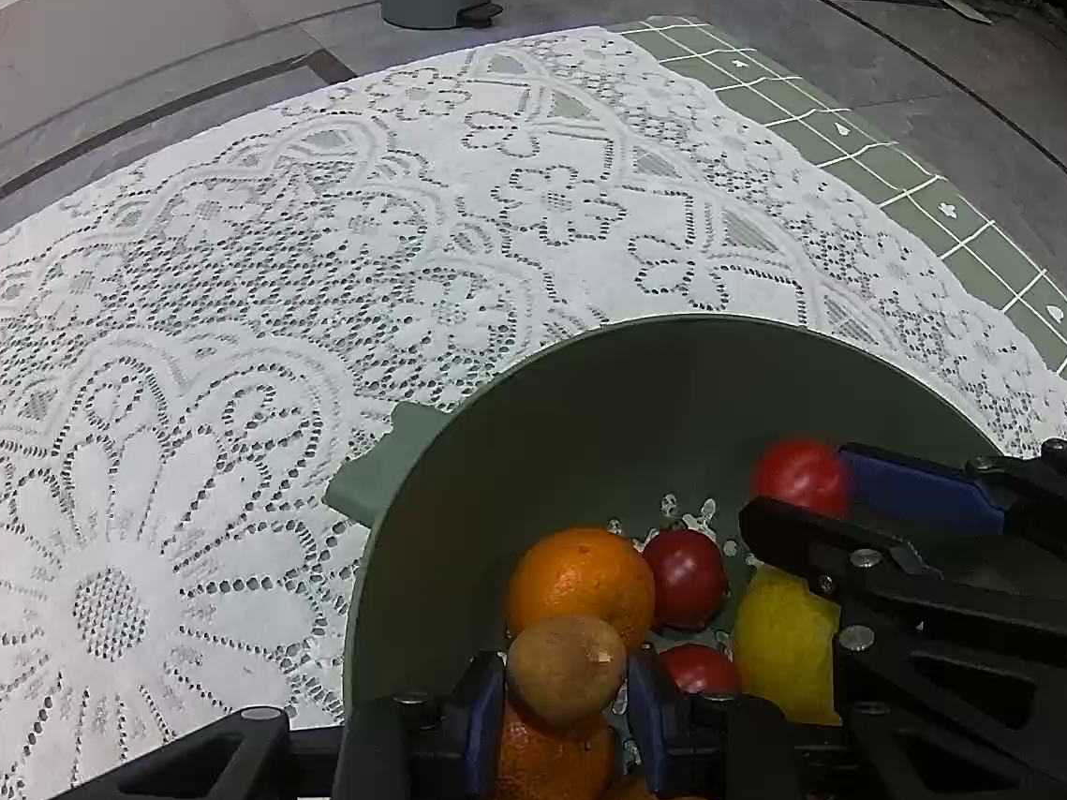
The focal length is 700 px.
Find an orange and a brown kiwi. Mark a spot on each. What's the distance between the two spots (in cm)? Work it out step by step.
Orange: at (580, 588), depth ≈ 18.9 cm
Brown kiwi: at (568, 670), depth ≈ 14.5 cm
Difference in the image plane ≈ 1.2 cm
Depth difference = 18.9 − 14.5 = 4.4 cm
Distance = √(difference in the image plane² + depth difference²) = √(1.2² + 4.4²) = 4.6 cm
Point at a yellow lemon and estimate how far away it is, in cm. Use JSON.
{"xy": [786, 640], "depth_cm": 17.8}
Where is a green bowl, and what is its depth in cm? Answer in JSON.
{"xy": [664, 382], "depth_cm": 19.9}
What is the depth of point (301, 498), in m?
0.234
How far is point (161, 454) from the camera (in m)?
0.234
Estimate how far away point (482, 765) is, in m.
0.105
